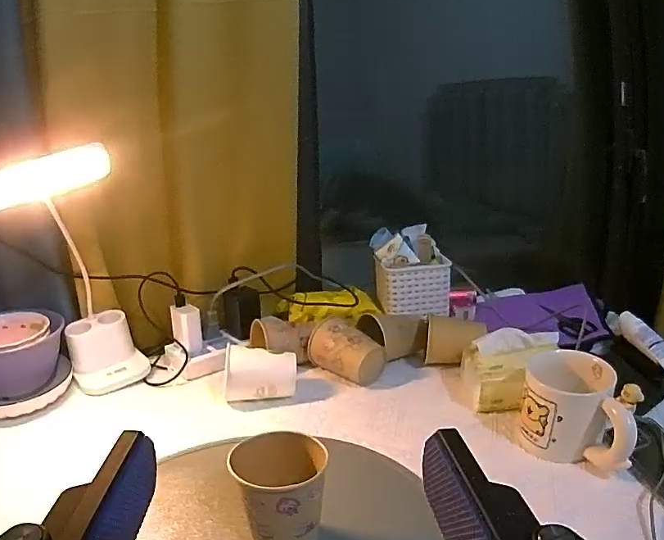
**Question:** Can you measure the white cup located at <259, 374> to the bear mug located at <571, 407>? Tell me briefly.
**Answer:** Straight line: 34.3 cm.

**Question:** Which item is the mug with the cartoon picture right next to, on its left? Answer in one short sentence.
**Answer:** The mug is next to a yellow pack of tissues.

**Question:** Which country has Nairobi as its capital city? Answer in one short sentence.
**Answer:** Nairobi is the capital of Kenya.

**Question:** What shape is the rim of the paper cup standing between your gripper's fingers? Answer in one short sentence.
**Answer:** The rim of the cup is round.

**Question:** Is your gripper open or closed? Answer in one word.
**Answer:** Open

